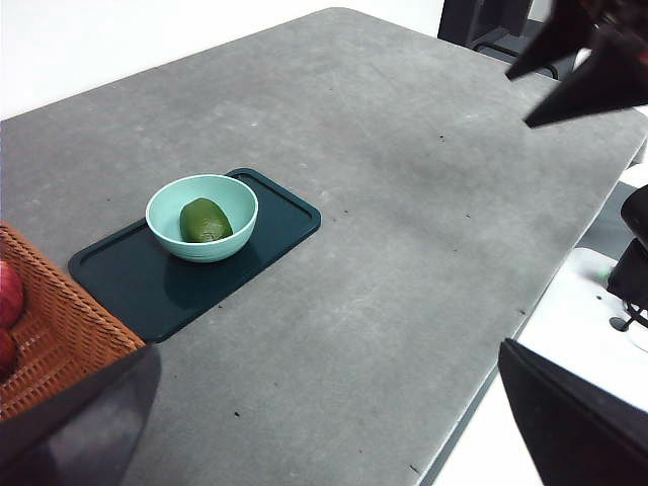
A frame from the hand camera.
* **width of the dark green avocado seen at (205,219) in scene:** 5.2 cm
